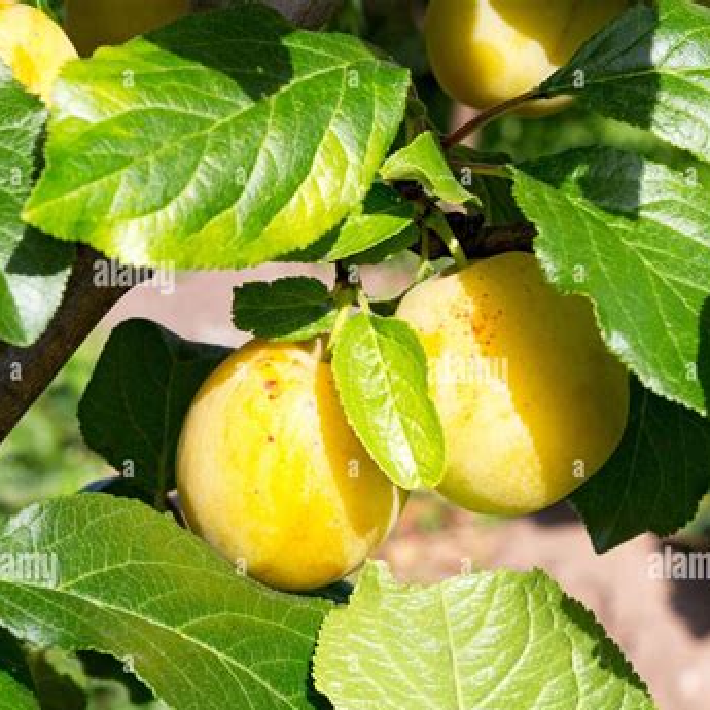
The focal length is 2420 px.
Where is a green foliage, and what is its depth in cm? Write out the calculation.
Position in the image: (480, 667)
Endpoints: (320, 643), (649, 696)
Apparent size = √((649 - 320)² + (696 - 643)²) = 333 px
Physical size ≈ 6.0 cm
Distance from the camera = focal length × physical size / apparent size = 2420 × 6.0 / 333 = 43.6 cm
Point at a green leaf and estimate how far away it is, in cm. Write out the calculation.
Position in the image: (215, 143)
Endpoints: (38, 184), (404, 97)
Apparent size = √((404 - 38)² + (184 - 97)²) = 376 px
Physical size ≈ 6.2 cm
Distance from the camera = focal length × physical size / apparent size = 2420 × 6.2 / 376 = 39.9 cm
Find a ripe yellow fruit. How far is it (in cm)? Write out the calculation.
Position in the image: (517, 385)
Endpoints: (478, 262), (552, 503)
Apparent size = √((552 - 478)² + (503 - 262)²) = 252 px
Physical size ≈ 4.6 cm
Distance from the camera = focal length × physical size / apparent size = 2420 × 4.6 / 252 = 44.2 cm
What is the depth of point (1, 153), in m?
0.41
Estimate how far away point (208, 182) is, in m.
0.40
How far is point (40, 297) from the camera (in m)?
0.40
